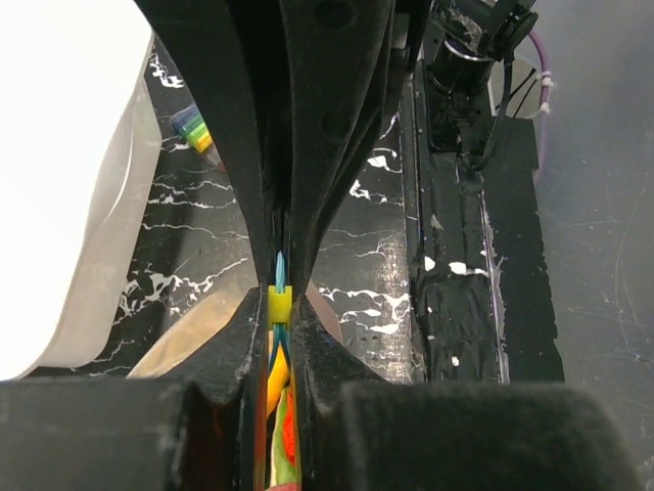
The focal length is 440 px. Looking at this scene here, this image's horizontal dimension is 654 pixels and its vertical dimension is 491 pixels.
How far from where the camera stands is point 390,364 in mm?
402

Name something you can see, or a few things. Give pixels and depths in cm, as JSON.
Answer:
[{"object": "small yellow slider", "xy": [279, 304], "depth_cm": 13.5}]

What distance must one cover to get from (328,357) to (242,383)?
2.1cm

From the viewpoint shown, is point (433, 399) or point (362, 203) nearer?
point (433, 399)

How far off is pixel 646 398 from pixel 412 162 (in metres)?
0.300

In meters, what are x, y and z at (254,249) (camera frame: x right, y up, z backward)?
(-0.025, -0.001, -0.150)

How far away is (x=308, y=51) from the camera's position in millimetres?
97

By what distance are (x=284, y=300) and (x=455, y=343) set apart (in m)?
0.315

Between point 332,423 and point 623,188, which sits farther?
point 623,188

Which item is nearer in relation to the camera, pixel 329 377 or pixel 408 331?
pixel 329 377

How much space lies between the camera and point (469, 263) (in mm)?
443

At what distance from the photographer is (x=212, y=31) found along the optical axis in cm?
9.7

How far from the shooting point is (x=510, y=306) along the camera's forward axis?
428 mm

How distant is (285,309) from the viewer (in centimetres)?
13.5

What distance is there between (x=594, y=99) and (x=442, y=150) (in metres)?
0.195

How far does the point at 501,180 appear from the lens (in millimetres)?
476

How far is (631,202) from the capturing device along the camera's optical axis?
0.480m

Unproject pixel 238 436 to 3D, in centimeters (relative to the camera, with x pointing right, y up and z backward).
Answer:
(-1.3, -2.7, -6.2)
